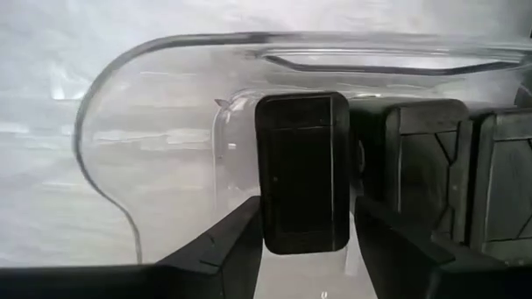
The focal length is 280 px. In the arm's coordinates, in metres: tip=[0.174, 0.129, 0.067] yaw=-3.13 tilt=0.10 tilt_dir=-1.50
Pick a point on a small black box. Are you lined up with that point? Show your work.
Small black box: pixel (301, 171)
Spot straight below the gripper: (311, 207)
Offset right in the image ≈ -0.004 m
Offset up in the image ≈ 0.017 m
Image right, in the arm's axes = (cos(yaw), sin(yaw)) = (cos(-3.13), sin(-3.13)) = (-1.000, -0.012)
Image up, in the arm's axes = (-sin(yaw), cos(yaw)) = (0.012, -1.000)
Move = offset right × image right + offset up × image up = -0.004 × (-1.000, -0.012) + 0.017 × (0.012, -1.000) = (0.004, -0.017) m
New position = tip + move = (0.174, 0.129) + (0.004, -0.017) = (0.178, 0.112) m
Distance to move = √(0.004² + (-0.017)²) = 0.017 m
Lined up (within 0.02 m)? 0.017 < 0.02, so yes
